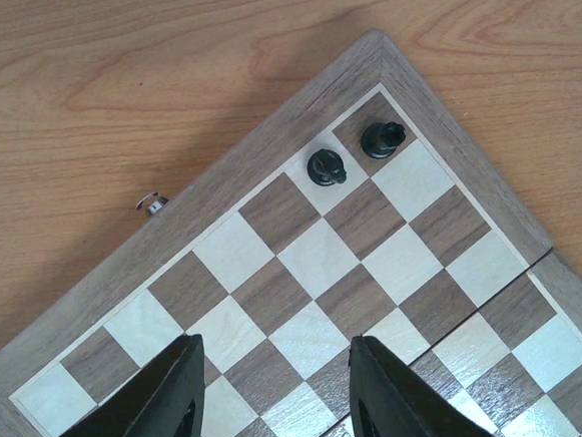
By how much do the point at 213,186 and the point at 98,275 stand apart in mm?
75

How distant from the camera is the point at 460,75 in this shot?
8.66 inches

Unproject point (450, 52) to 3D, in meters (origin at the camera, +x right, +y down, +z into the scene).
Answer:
(0.088, -0.092, 0.219)

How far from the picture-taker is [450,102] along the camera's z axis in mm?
221

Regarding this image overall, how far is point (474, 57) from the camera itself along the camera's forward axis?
219mm

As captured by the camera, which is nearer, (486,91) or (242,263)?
(242,263)

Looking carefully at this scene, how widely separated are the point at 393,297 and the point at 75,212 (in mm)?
181

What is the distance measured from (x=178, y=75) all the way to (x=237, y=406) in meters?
0.181

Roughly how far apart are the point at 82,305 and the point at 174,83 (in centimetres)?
12.8

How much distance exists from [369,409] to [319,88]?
6.03 inches

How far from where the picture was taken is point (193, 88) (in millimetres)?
215

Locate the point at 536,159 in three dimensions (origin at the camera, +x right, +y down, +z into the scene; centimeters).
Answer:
(13.8, -3.3, 22.5)

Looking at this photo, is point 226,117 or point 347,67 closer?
point 347,67

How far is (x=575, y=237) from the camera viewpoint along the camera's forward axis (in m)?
0.229

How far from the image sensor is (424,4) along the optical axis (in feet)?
0.711

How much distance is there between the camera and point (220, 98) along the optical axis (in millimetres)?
216

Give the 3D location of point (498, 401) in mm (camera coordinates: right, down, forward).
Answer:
(108, 95, 207)

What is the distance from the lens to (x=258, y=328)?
200 mm

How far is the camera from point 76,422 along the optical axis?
0.657 ft

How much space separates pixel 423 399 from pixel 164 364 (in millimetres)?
47
